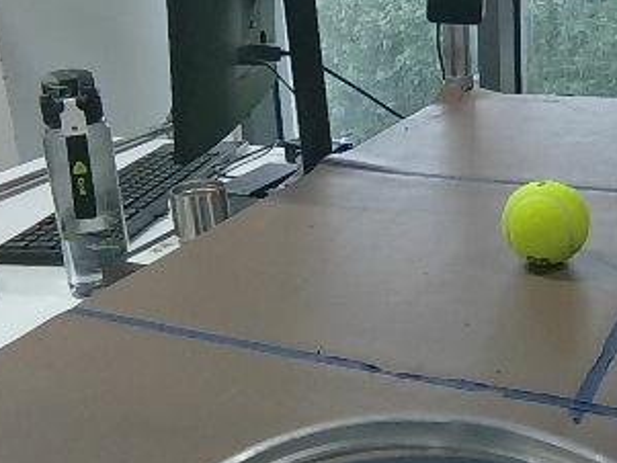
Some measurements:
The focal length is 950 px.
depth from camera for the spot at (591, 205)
87.5 centimetres
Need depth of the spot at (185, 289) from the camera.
76.9 centimetres
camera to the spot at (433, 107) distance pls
133.0 centimetres
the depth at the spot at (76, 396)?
61.8 centimetres
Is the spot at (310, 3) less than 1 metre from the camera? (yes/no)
no
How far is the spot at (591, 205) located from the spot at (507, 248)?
13.2 centimetres
